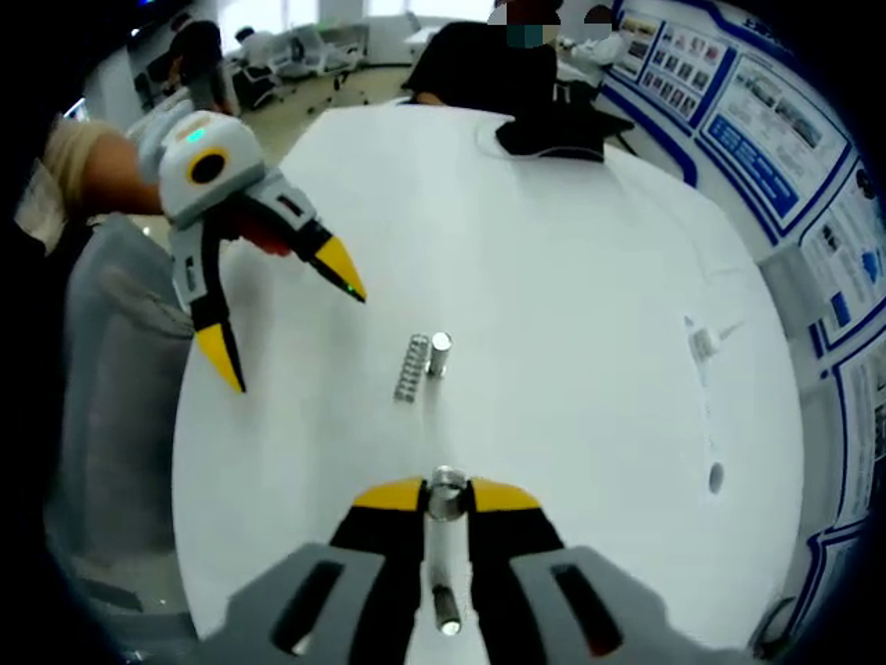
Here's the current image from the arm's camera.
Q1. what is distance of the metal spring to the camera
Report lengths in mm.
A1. 228

